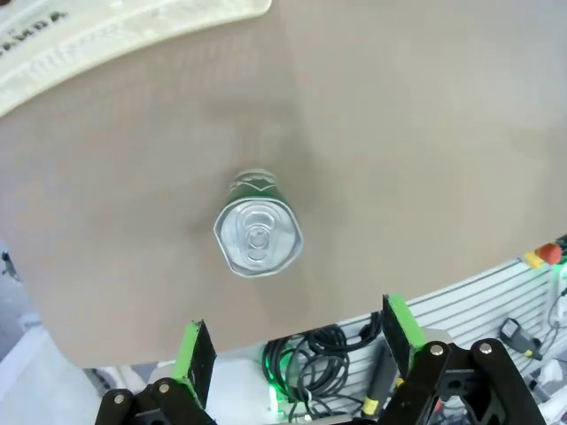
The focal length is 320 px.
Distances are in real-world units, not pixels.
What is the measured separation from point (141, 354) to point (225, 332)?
11.1 cm

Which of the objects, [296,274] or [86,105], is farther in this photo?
[296,274]

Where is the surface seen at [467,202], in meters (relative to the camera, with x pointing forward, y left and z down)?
(0.349, -0.234, -0.021)

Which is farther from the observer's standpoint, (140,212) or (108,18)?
(140,212)

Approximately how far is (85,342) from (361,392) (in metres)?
0.49

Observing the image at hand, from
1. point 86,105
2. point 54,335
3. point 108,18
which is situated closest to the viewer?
point 108,18

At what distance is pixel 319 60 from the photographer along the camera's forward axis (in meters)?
0.28

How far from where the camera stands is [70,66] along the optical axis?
0.760 ft

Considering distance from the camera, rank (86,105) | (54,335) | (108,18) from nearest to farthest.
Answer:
1. (108,18)
2. (86,105)
3. (54,335)

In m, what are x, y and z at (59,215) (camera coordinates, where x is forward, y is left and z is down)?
(0.283, 0.227, -0.004)

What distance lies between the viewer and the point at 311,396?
0.50m

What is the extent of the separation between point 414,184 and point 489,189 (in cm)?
12.3

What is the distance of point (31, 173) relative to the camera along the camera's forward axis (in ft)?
0.88

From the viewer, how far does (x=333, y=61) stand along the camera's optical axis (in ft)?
0.94

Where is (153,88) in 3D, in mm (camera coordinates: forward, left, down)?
(268, 115, -122)

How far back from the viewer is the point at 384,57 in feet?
0.95

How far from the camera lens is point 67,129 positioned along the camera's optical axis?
0.26 metres

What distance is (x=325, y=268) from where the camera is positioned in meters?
0.34

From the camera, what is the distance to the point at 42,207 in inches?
10.92

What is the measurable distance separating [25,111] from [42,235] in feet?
0.44

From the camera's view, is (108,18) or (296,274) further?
(296,274)

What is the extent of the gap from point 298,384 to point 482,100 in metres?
0.50

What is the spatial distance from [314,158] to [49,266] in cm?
31.3
